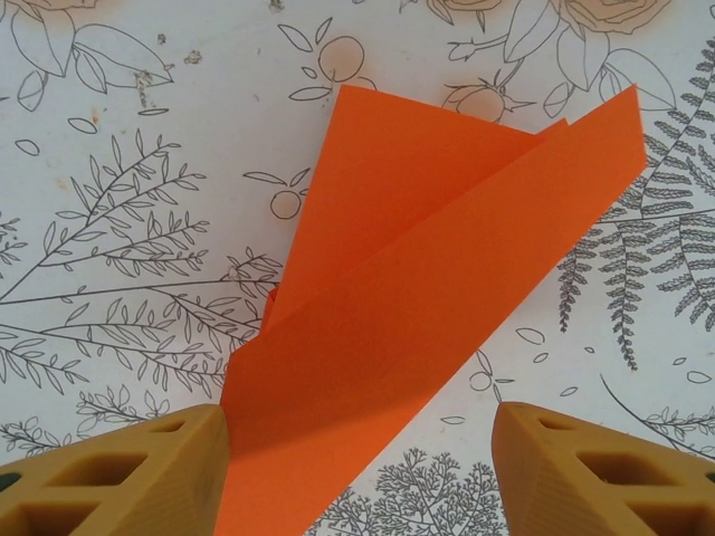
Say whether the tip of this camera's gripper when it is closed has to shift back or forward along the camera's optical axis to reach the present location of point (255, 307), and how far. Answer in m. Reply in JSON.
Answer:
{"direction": "forward", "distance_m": 0.035}

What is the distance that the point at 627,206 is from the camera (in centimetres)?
13.1

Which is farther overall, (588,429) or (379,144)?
(379,144)

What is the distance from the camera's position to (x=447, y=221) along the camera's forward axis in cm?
9.9

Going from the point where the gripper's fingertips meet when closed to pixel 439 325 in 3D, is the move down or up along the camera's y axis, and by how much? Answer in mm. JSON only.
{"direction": "up", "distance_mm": 21}

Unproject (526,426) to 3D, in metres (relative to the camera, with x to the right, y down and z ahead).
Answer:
(0.031, 0.029, 0.080)

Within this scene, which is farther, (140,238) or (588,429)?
(140,238)

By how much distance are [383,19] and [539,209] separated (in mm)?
66

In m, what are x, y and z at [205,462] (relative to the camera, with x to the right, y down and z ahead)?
(-0.029, 0.037, 0.083)

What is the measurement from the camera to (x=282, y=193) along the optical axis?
12.3 centimetres

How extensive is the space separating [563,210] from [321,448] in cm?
8.0

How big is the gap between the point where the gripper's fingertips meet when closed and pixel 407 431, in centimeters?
5.0

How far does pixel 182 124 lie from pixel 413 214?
67 millimetres

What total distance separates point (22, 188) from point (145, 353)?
0.06m

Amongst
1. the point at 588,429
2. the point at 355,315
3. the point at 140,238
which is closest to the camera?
the point at 588,429

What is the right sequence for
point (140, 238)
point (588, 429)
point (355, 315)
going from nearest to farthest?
point (588, 429) → point (355, 315) → point (140, 238)

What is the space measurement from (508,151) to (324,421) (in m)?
0.09

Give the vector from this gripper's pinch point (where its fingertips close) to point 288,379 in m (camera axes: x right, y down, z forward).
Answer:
(-0.017, -0.008, 0.008)

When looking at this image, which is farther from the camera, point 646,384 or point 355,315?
point 646,384

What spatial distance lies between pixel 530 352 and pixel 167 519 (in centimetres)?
10.9

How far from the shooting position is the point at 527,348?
13.6 centimetres

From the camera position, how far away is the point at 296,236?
0.395 feet

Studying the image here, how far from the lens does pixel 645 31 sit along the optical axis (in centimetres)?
12.3

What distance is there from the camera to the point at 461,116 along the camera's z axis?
117mm

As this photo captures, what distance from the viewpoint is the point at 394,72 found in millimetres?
120

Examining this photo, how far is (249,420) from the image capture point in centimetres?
10.2

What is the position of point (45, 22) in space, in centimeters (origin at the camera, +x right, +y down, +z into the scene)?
(-8.0, -6.3, 11.2)
